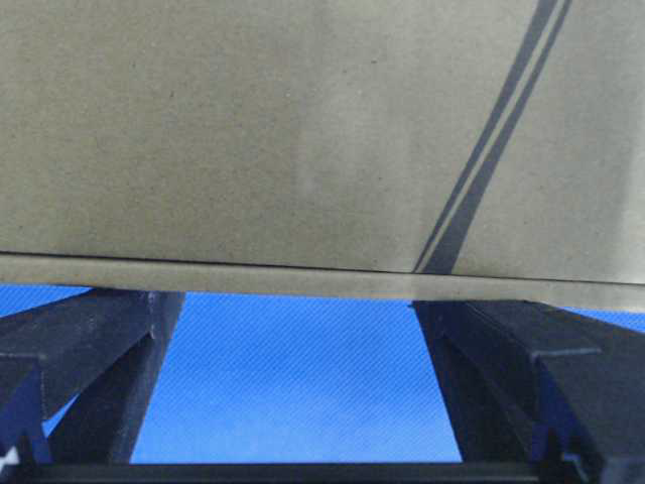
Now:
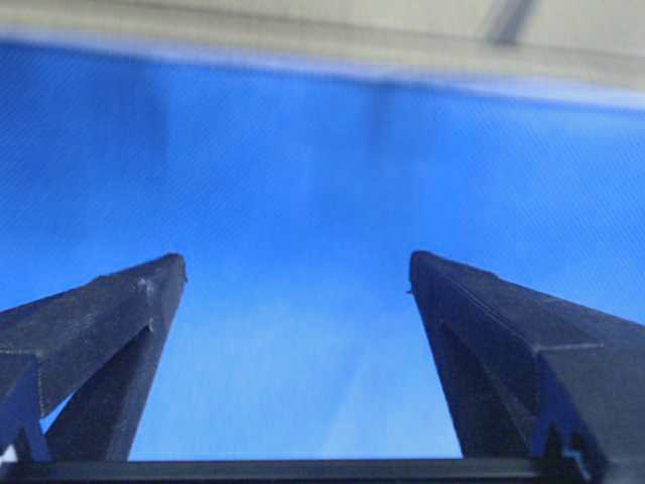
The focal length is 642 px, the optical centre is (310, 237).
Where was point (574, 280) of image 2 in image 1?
hidden
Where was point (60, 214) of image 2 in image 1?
hidden
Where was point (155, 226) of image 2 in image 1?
hidden
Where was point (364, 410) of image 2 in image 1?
out of view
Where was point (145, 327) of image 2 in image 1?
on the gripper
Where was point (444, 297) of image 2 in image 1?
on the gripper
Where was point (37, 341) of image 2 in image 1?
on the gripper
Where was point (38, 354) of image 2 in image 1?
on the gripper
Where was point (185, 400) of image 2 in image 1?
out of view
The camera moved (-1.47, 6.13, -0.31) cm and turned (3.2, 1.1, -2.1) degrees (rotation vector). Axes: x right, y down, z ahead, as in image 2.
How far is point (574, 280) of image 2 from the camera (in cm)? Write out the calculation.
Match in image 1: hidden, so can't triangulate
Estimated depth ≈ 21.1 cm
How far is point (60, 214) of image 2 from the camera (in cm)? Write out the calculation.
Match in image 1: hidden, so can't triangulate
Estimated depth ≈ 20.5 cm
